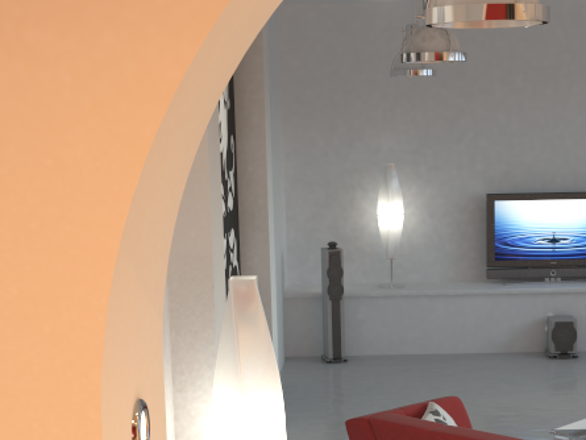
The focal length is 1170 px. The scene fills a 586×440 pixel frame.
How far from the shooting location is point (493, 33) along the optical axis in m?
11.9

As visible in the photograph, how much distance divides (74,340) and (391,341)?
10126 millimetres

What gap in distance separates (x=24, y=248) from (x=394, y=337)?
10149 mm

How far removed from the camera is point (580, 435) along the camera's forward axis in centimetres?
755

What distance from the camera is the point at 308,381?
34.9ft

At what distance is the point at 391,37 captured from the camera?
11.9 m

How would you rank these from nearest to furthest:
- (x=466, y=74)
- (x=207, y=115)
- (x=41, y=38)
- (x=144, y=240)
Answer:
(x=41, y=38) < (x=144, y=240) < (x=207, y=115) < (x=466, y=74)

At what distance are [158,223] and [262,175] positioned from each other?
19.4 feet

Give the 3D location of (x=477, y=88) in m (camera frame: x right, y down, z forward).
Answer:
(1.89, -1.34, 11.94)

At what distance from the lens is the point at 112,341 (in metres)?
1.72

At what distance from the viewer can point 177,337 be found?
16.8 feet

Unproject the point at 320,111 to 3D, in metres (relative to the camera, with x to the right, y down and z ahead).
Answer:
(0.29, -1.11, 12.06)

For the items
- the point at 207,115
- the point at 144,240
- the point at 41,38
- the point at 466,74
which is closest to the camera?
the point at 41,38

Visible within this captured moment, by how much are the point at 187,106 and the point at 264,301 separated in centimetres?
619

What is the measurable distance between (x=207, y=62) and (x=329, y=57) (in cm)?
1037

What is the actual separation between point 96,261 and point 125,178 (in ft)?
0.40

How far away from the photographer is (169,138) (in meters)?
1.75

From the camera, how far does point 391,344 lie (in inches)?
458

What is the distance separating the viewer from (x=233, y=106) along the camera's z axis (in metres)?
7.77

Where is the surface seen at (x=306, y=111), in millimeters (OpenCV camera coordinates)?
(141, -1107, 12074)

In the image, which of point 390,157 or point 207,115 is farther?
point 390,157

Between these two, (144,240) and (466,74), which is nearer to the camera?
(144,240)

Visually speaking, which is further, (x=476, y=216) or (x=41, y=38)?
(x=476, y=216)
